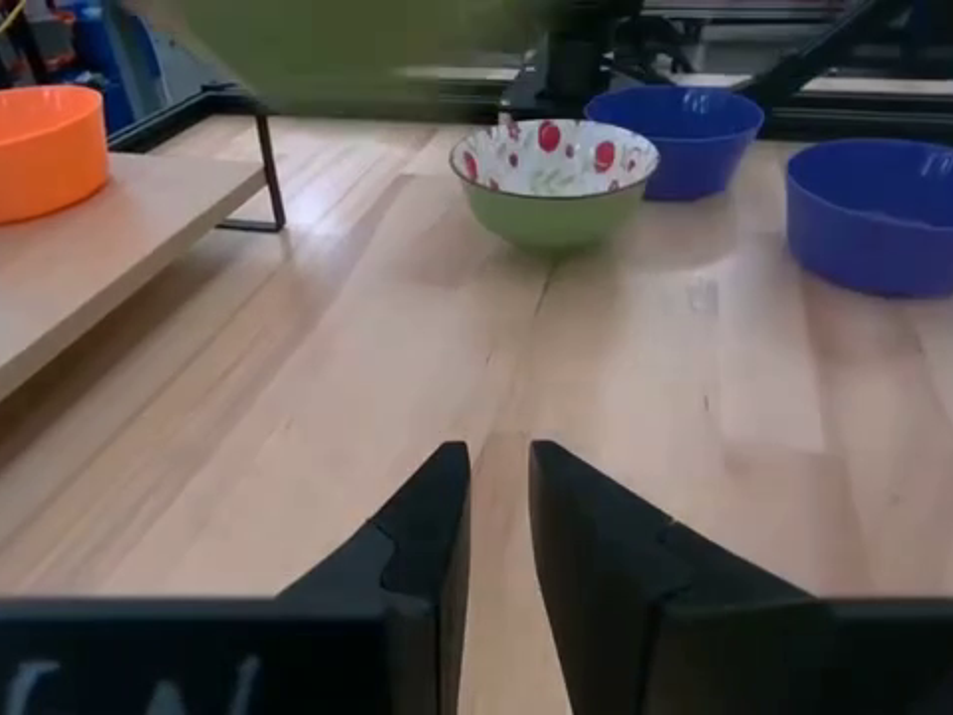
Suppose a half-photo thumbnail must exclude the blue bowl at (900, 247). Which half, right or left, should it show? left
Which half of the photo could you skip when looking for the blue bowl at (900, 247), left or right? left
